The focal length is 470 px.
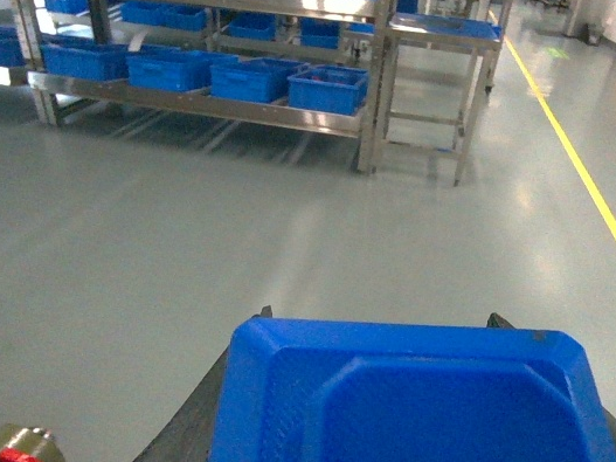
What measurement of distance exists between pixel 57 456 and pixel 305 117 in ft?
7.105

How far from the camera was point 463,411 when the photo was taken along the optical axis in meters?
0.060

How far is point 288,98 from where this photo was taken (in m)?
2.633

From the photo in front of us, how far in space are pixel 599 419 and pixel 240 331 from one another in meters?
0.051

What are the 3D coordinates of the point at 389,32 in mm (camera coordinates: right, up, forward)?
(396, 965, 2259)

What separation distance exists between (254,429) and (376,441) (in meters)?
0.016

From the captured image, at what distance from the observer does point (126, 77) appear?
8.939ft

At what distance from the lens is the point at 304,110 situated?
2420 mm

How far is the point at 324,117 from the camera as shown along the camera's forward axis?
7.919 ft

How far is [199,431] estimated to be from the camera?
6.7 cm

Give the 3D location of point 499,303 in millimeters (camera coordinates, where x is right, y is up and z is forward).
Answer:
(724, -275, 1743)

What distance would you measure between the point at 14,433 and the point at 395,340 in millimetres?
456

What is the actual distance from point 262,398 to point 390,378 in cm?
1.7

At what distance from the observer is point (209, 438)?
0.215 ft

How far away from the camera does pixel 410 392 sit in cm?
6.0

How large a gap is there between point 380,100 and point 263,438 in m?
2.535

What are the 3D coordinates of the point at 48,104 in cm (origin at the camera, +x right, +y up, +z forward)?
(-154.2, 75.4, 289.1)

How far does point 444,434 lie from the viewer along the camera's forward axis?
59 mm
